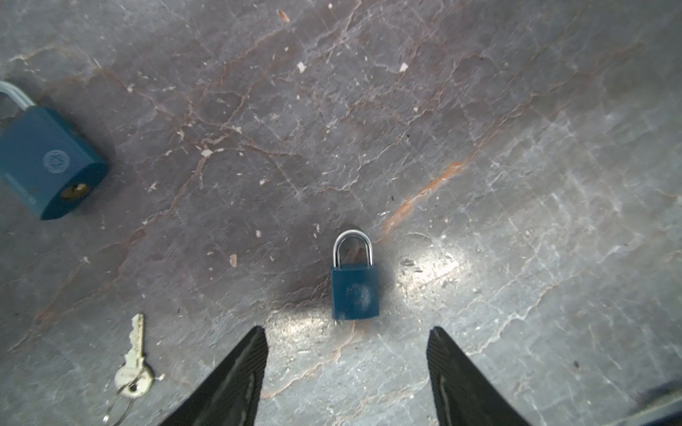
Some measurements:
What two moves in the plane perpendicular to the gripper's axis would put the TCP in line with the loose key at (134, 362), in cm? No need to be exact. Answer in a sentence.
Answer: It's 11 centimetres left and 4 centimetres down in the gripper's frame.
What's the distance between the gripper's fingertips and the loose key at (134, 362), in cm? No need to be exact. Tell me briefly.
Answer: Close to 12 centimetres.
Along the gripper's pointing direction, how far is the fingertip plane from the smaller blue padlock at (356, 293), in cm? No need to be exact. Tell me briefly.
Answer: Around 3 centimetres forward.
